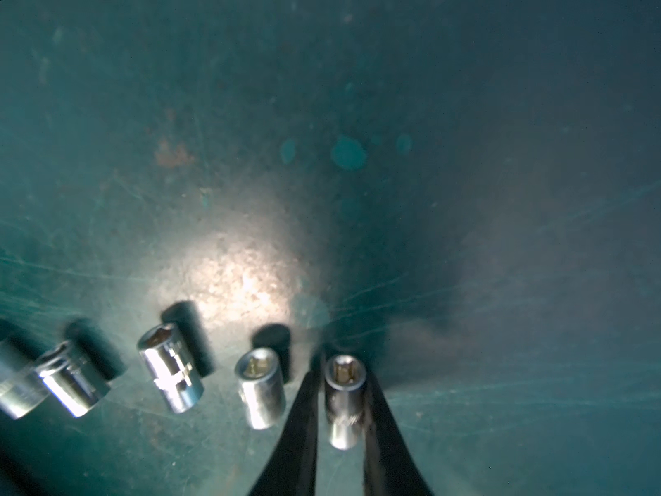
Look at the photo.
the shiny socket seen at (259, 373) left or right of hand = Left.
